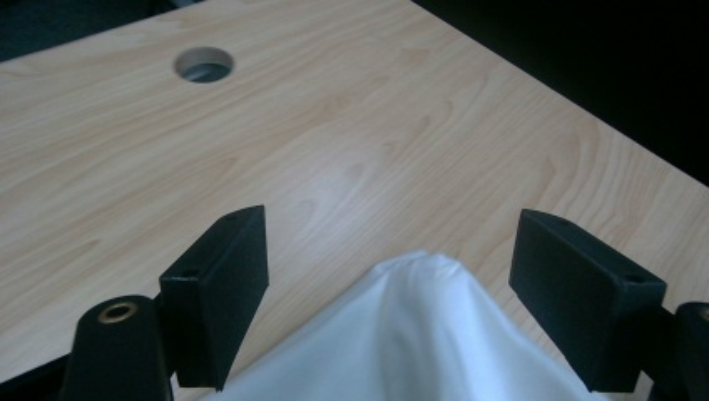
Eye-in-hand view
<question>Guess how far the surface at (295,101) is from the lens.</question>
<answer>30.2 centimetres.</answer>
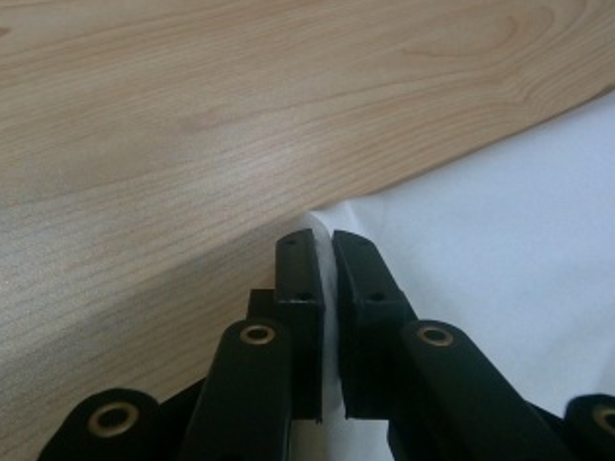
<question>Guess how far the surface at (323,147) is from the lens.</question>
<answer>16.0 centimetres.</answer>
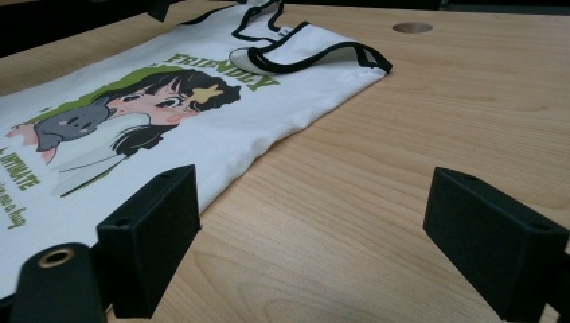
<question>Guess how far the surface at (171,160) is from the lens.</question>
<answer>20.5 centimetres.</answer>
